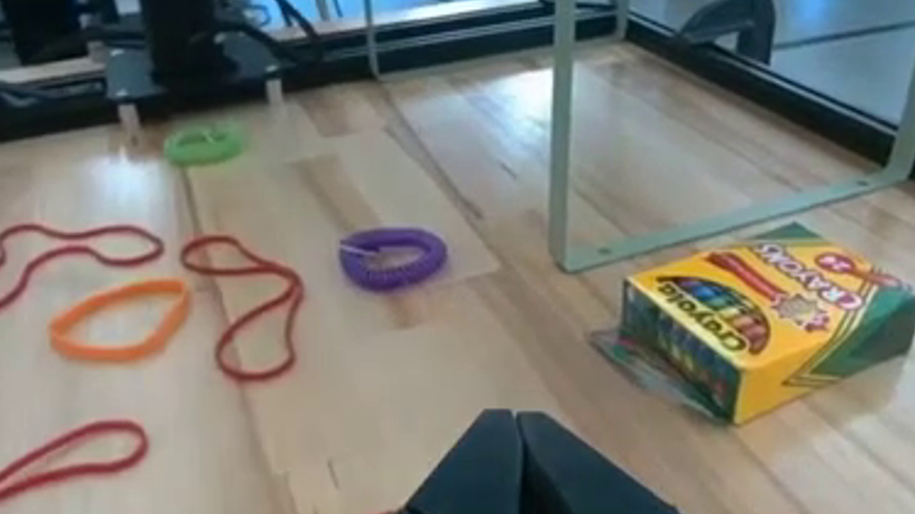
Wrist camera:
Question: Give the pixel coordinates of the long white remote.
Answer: no long white remote in this image

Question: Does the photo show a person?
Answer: no

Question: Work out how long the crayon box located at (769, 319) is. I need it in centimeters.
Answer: 11.6

